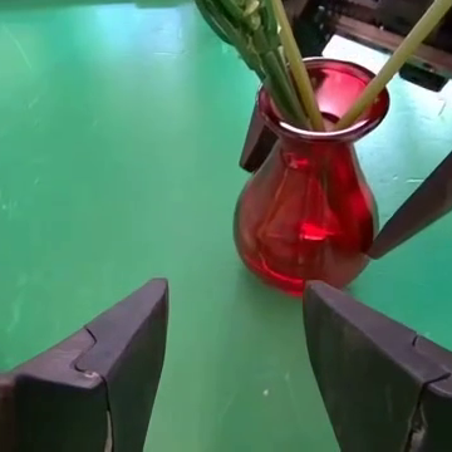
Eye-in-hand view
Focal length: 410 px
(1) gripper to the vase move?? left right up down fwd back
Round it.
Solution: 3 centimetres to the right, 1 centimetre up, 6 centimetres forward.
